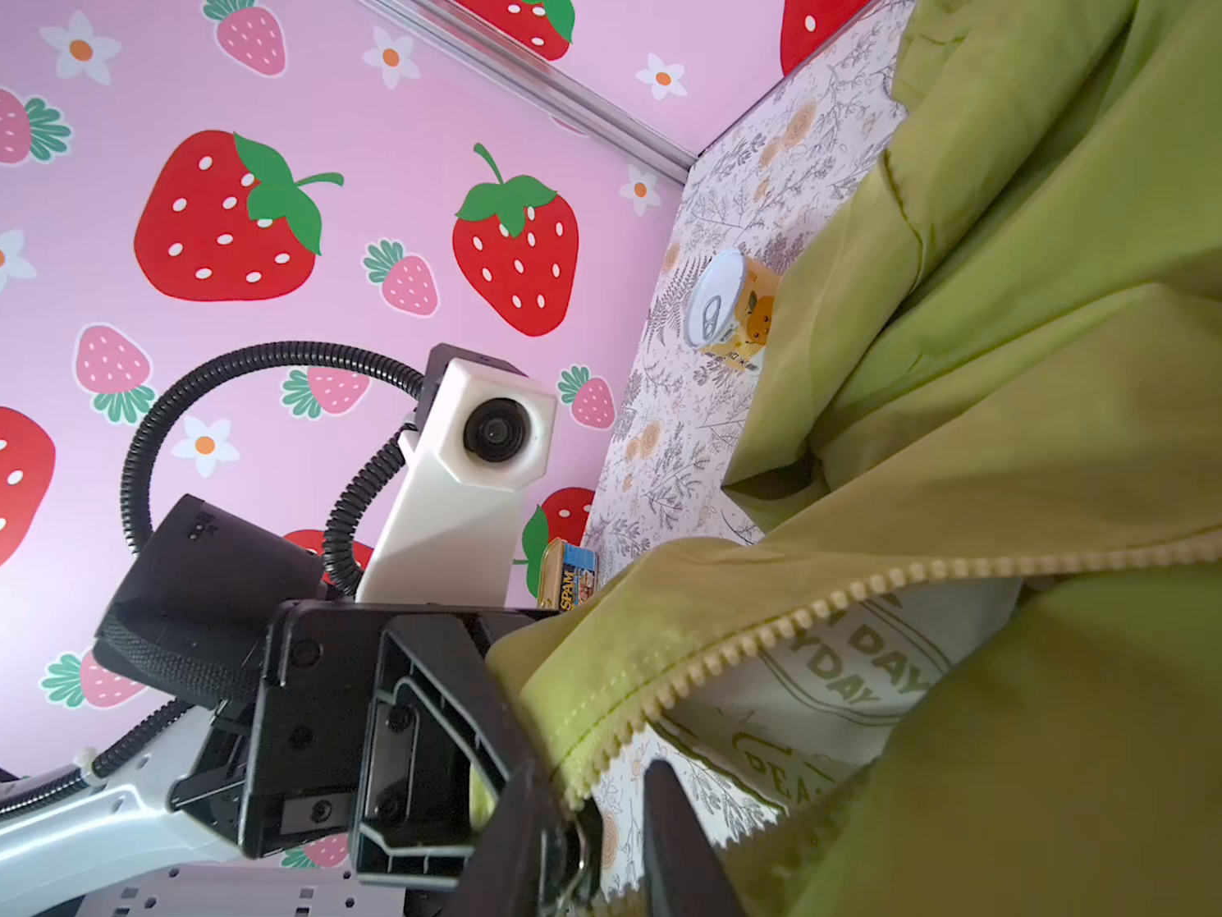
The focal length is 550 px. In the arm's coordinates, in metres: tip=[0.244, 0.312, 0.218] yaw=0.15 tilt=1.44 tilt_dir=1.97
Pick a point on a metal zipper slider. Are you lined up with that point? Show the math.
Metal zipper slider: pixel (576, 855)
Where the gripper would land if lowered vertically: (593, 798)
Offset right in the image ≈ -0.019 m
Offset up in the image ≈ -0.002 m
Image right, in the arm's axes = (cos(yaw), sin(yaw)) = (cos(0.15), sin(0.15)) = (0.989, 0.149)
Image up, in the arm's axes = (-sin(yaw), cos(yaw)) = (-0.149, 0.989)
Move = offset right × image right + offset up × image up = -0.019 × (0.989, 0.149) + (-0.002) × (-0.149, 0.989) = (-0.018, -0.005) m
Target = tip + move = (0.244, 0.312) + (-0.018, -0.005) = (0.226, 0.307) m
Distance to move = √((-0.018)² + (-0.005)²) = 0.019 m
Lined up (within 0.02 m)? 0.019 < 0.02, so yes
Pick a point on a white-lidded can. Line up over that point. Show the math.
White-lidded can: pixel (730, 305)
Where the gripper would land if lowered vertically: (593, 798)
Offset right in the image ≈ -0.024 m, ignoring height (the point only appears right of the landing spot because of the viewpoint)
Offset up in the image ≈ 0.337 m
Image right, in the arm's axes = (cos(yaw), sin(yaw)) = (cos(0.15), sin(0.15)) = (0.989, 0.149)
Image up, in the arm's axes = (-sin(yaw), cos(yaw)) = (-0.149, 0.989)
Move = offset right × image right + offset up × image up = -0.024 × (0.989, 0.149) + 0.337 × (-0.149, 0.989) = (-0.074, 0.330) m
Target = tip + move = (0.244, 0.312) + (-0.074, 0.330) = (0.170, 0.642) m
Distance to move = √((-0.074)² + 0.330²) = 0.338 m
Lined up already (within 0.02 m)? 0.338 ≥ 0.02, so no
